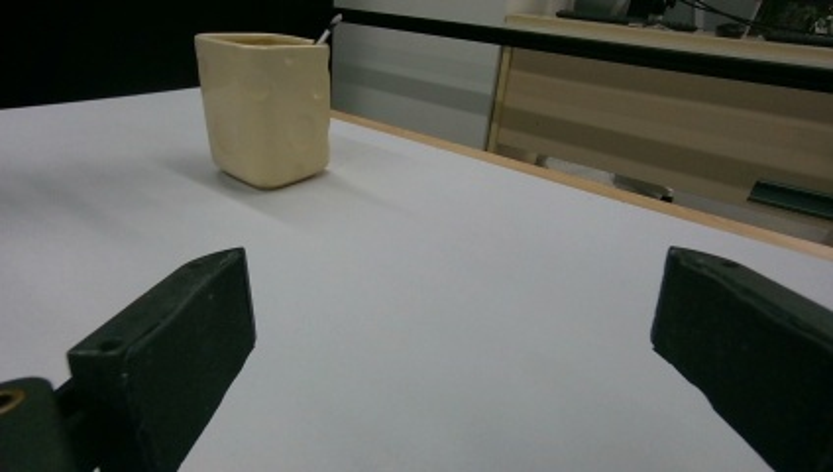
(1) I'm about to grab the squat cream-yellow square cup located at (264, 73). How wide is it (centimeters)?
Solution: 9.7 cm
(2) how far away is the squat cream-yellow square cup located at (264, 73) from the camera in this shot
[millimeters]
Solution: 300 mm
